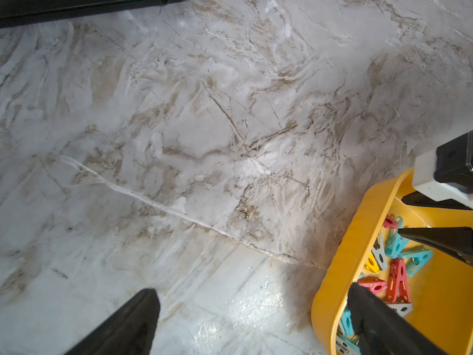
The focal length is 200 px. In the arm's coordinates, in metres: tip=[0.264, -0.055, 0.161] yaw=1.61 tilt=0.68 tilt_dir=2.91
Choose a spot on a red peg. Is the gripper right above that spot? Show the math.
Red peg: at (390, 223)
Spot straight below the gripper: (227, 252)
Error right in the image: about 0.228 m
Error up in the image: about 0.031 m
Image right, in the arm's axes = (cos(yaw), sin(yaw)) = (cos(1.61), sin(1.61)) = (-0.039, 0.999)
Image up, in the arm's axes = (-sin(yaw), cos(yaw)) = (-0.999, -0.039)
Move = error right * image right + error up * image up = 0.228 * (-0.039, 0.999) + 0.031 * (-0.999, -0.039) = (-0.040, 0.227) m
New position = tip + move = (0.264, -0.055) + (-0.040, 0.227) = (0.224, 0.172) m
Distance to move = sqrt((-0.040)^2 + 0.227^2) = 0.230 m
Lined up (within 0.02 m)? 0.230 >= 0.02, so no
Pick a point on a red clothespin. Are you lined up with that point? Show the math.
Red clothespin: at (374, 284)
Spot straight below the gripper: (227, 252)
Error right in the image: about 0.191 m
Error up in the image: about -0.041 m
Image right, in the arm's axes = (cos(yaw), sin(yaw)) = (cos(1.61), sin(1.61)) = (-0.039, 0.999)
Image up, in the arm's axes = (-sin(yaw), cos(yaw)) = (-0.999, -0.039)
Move = error right * image right + error up * image up = 0.191 * (-0.039, 0.999) + (-0.041) * (-0.999, -0.039) = (0.034, 0.192) m
New position = tip + move = (0.264, -0.055) + (0.034, 0.192) = (0.298, 0.137) m
Distance to move = sqrt(0.034^2 + 0.192^2) = 0.195 m
Lined up (within 0.02 m)? 0.195 >= 0.02, so no
